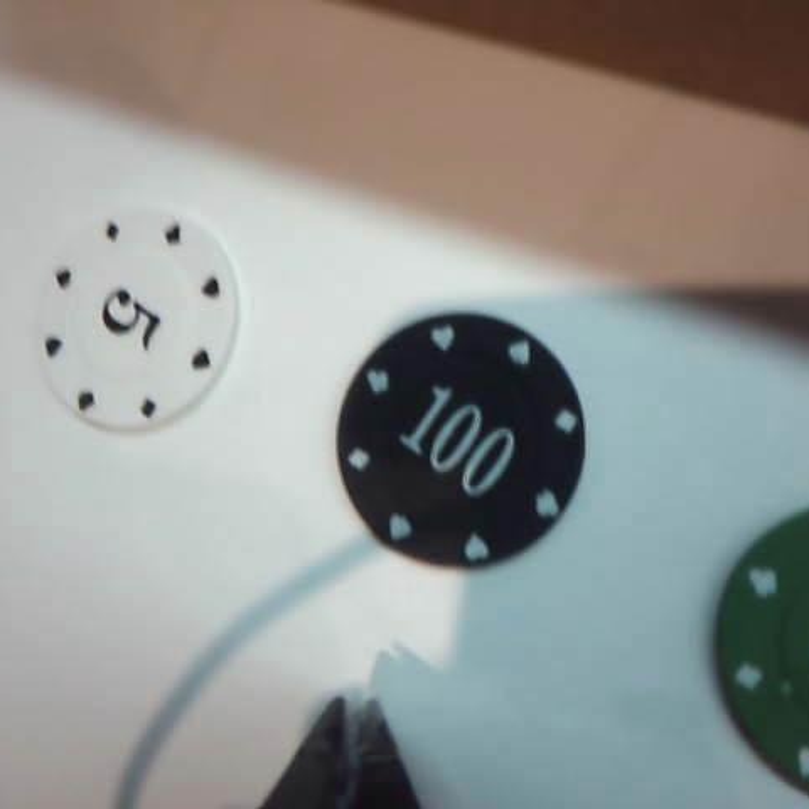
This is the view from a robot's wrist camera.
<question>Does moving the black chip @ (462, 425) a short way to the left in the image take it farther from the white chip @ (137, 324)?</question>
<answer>No</answer>
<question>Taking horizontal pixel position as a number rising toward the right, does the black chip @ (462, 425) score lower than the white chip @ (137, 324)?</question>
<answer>No</answer>
